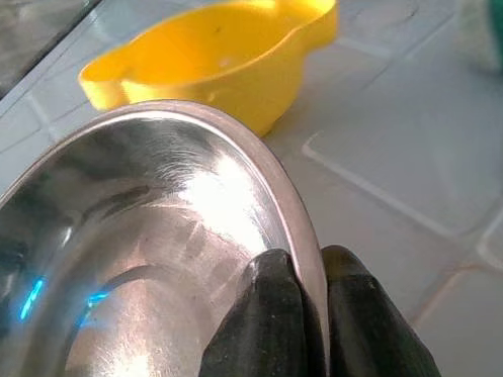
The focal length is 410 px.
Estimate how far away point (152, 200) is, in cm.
15.7
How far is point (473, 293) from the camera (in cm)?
14.0
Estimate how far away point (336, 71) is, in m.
0.272
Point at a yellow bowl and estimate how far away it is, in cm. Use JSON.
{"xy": [231, 56], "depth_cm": 26.0}
